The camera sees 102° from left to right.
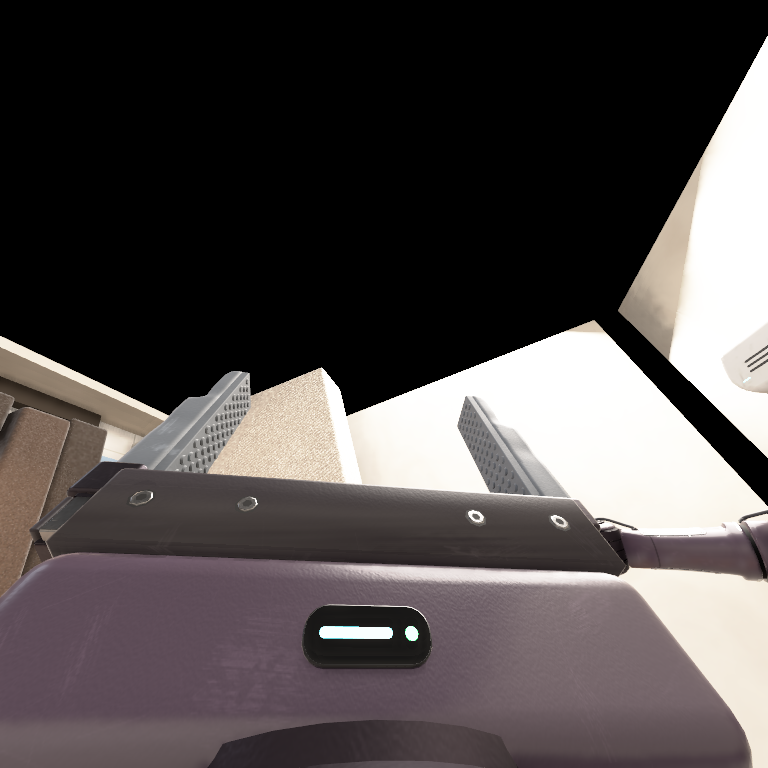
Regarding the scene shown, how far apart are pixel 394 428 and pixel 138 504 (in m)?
1.978

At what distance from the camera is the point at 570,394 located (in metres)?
1.829

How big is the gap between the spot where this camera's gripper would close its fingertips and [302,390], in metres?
1.627

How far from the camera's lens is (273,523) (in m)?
0.062

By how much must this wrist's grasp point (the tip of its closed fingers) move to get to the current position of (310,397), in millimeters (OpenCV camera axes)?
(-388, 65, 1527)

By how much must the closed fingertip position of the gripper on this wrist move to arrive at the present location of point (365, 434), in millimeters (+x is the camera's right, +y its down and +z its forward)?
(-110, 325, 1888)

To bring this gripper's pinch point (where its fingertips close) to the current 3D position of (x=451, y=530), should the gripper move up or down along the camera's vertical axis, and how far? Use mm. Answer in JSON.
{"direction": "down", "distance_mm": 23}

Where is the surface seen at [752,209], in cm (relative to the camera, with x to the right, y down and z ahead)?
(150.6, -71.3, 126.6)

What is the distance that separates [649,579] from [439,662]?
1924mm

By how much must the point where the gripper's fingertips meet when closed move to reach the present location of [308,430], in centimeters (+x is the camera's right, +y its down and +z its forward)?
(-37.5, 23.0, 142.8)

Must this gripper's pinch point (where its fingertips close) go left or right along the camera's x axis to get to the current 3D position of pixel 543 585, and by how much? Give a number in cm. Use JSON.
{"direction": "right", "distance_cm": 4.2}

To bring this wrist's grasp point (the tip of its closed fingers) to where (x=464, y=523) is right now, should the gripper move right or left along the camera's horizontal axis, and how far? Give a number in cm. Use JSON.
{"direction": "right", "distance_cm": 3.1}

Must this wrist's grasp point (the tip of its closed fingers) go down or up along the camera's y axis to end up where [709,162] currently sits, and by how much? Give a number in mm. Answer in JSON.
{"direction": "up", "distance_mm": 972}

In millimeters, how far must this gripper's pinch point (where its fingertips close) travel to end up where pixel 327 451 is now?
1403

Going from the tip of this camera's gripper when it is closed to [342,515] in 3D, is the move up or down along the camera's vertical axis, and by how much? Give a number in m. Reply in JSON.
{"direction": "down", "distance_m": 0.019}

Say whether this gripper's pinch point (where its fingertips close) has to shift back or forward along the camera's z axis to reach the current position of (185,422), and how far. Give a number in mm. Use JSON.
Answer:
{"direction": "back", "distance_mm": 55}

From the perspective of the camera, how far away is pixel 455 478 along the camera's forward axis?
1768 millimetres

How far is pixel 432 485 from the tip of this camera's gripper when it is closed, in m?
1.743

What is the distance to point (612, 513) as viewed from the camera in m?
1.500

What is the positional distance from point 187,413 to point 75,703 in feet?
0.292
